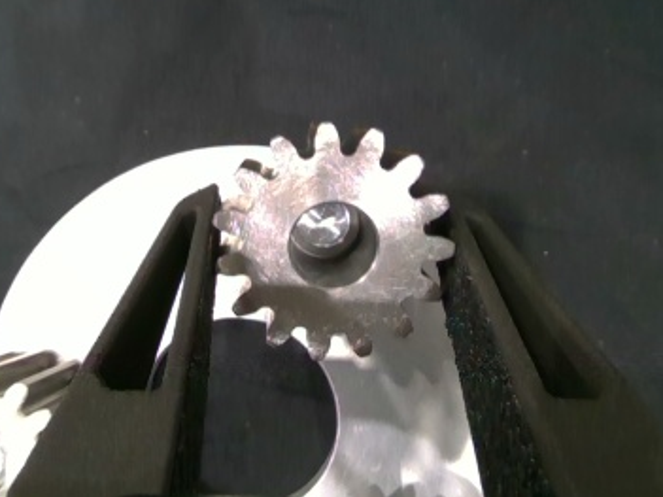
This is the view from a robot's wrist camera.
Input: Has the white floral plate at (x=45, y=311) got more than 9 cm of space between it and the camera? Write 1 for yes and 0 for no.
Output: not in this picture
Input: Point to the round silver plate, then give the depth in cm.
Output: (x=87, y=267), 16 cm
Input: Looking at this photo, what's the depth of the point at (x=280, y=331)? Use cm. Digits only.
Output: 10
